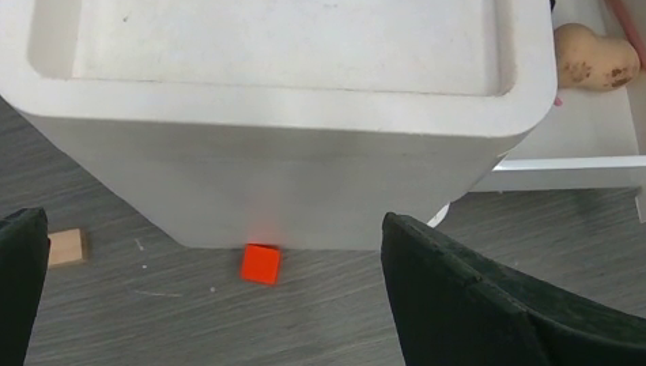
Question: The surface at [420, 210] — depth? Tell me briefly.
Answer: Around 30.7 cm.

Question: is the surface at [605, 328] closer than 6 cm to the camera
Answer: nope

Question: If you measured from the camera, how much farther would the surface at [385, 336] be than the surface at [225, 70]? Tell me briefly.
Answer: 21.0 cm behind.

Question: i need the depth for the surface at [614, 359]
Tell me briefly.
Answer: The depth is 6.8 cm.

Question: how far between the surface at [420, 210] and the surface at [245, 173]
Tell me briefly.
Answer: Somewhere around 10.2 cm.

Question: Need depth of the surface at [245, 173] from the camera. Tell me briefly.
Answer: Depth: 24.6 cm.

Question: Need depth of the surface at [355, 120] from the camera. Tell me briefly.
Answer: Close to 19.4 cm.

